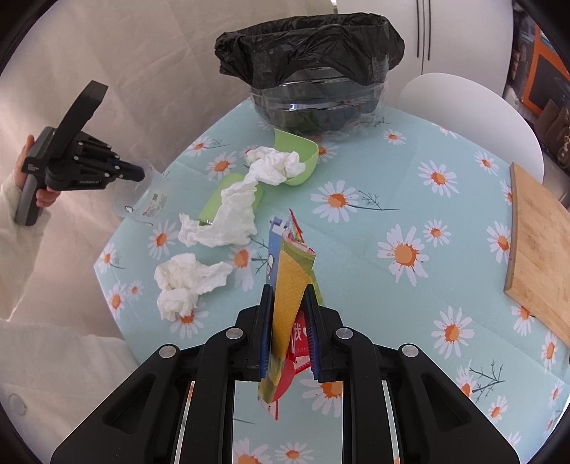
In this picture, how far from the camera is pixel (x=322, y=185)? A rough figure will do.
It's about 28 centimetres away.
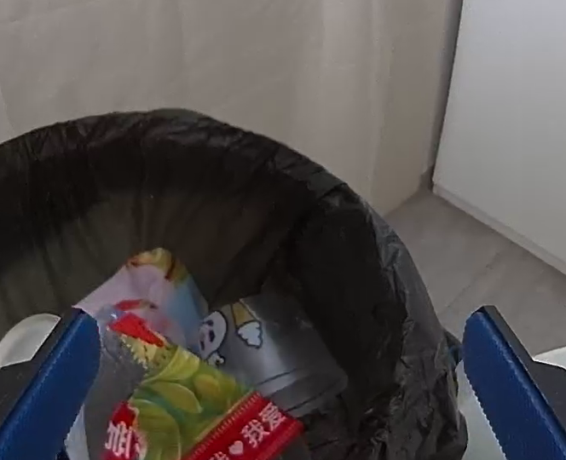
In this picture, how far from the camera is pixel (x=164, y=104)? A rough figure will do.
It's about 69 centimetres away.
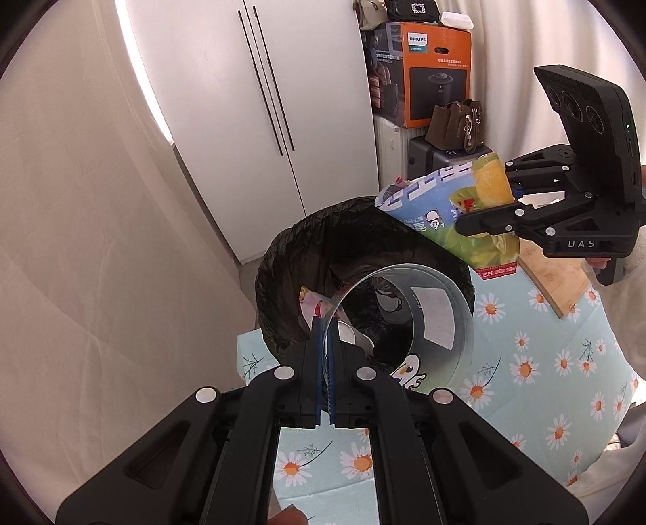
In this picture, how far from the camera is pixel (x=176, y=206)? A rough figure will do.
It's about 78 centimetres away.
